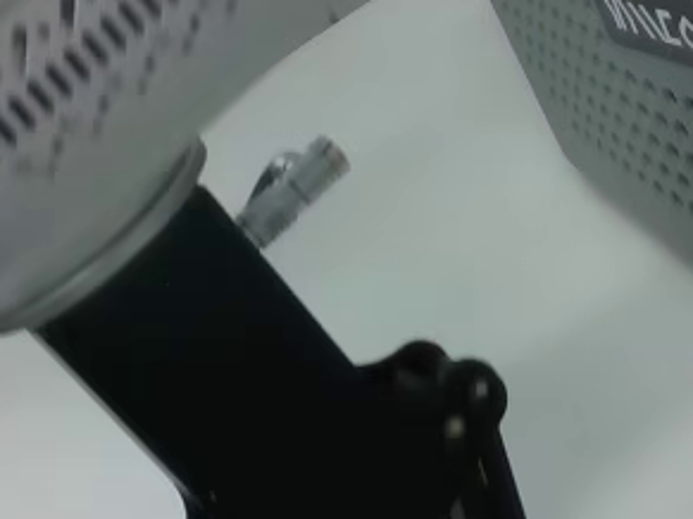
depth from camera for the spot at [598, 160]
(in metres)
Roughly 0.470 m
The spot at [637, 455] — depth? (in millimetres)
Roughly 395 mm
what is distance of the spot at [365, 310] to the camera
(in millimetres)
Roughly 522 mm
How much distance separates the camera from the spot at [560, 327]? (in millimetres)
Roughly 459 mm
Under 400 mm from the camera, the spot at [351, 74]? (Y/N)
N
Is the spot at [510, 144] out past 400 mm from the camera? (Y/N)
Y
